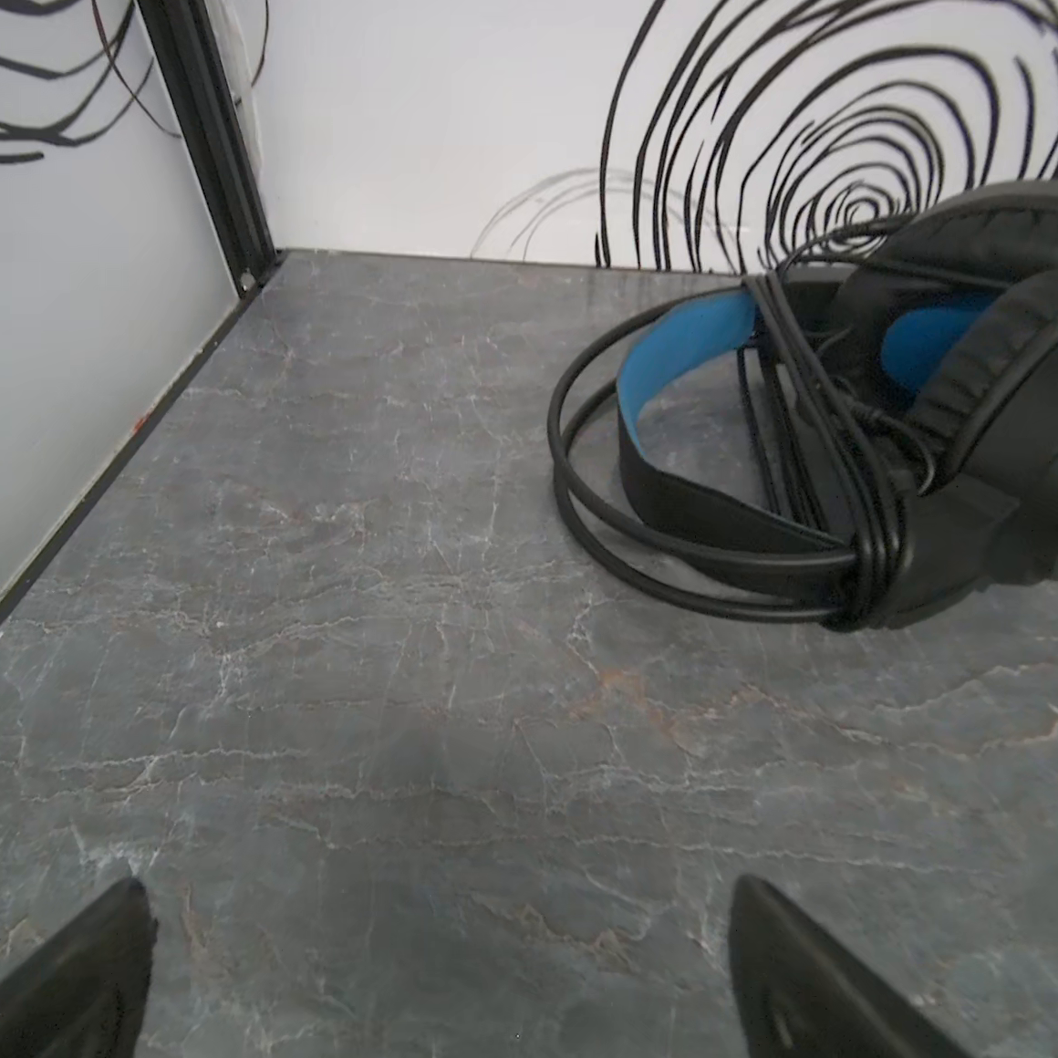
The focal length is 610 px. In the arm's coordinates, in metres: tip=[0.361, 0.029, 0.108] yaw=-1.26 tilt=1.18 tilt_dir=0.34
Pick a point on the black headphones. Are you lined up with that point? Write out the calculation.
Black headphones: pixel (981, 384)
Going straight down, the gripper lands at: (462, 1008)
Gap right in the picture ≈ 0.170 m
Gap up in the picture ≈ 0.139 m
Picture right, in the arm's axes = (cos(yaw), sin(yaw)) = (cos(-1.26), sin(-1.26)) = (0.306, -0.952)
Picture up, in the arm's axes = (-sin(yaw), cos(yaw)) = (0.952, 0.306)
Move = gap right × picture right + gap up × picture up = 0.170 × (0.306, -0.952) + 0.139 × (0.952, 0.306) = (0.184, -0.119) m
New position = tip + move = (0.361, 0.029) + (0.184, -0.119) = (0.545, -0.090) m
Distance to move = √(0.184² + (-0.119)²) = 0.219 m
Lined up (within 0.02 m)? 0.219 ≥ 0.02, so no
